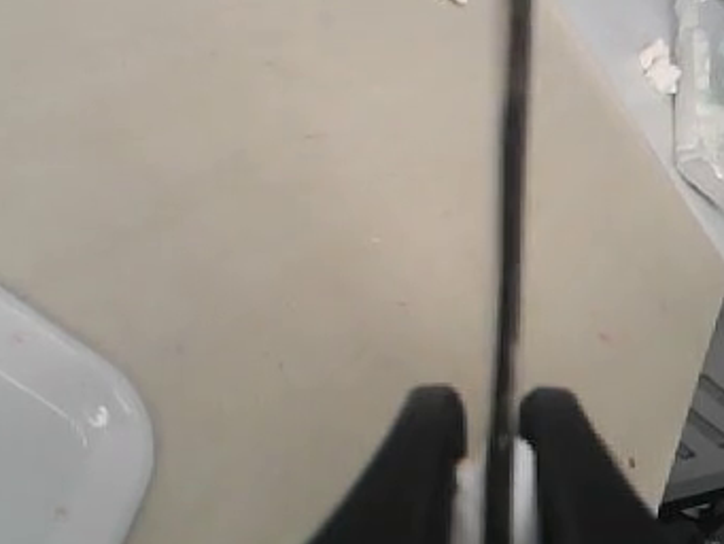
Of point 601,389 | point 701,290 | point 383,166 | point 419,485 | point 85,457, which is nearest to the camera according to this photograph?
point 419,485

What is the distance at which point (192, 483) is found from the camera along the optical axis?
1.280ft

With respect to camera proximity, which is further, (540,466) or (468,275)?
(468,275)

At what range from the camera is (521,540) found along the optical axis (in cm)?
9.0

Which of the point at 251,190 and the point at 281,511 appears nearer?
the point at 281,511

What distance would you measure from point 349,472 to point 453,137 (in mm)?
251

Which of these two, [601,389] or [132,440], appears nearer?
[132,440]

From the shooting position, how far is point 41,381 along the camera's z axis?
0.360m

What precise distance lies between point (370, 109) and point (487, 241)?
4.05 inches

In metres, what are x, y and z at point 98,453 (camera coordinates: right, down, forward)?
(-0.085, 0.058, 0.362)

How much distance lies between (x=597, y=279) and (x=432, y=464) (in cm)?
60.1

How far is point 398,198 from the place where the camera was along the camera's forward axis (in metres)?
0.557

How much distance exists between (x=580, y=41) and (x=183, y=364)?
54.3 cm

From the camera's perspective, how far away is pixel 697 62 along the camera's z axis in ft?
3.106

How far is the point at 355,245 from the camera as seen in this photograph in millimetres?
515

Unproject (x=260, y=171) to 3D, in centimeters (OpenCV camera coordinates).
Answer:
(-4.7, -4.7, 48.8)

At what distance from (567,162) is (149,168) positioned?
0.369 m

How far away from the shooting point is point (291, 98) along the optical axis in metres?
0.529

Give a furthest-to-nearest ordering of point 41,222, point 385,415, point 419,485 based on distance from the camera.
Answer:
point 385,415 > point 41,222 > point 419,485

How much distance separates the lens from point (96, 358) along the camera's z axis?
14.68 inches

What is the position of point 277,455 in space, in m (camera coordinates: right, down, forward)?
(-0.032, 0.071, 0.423)

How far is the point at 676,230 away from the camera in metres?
0.814

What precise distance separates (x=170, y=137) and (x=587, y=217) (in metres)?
0.345
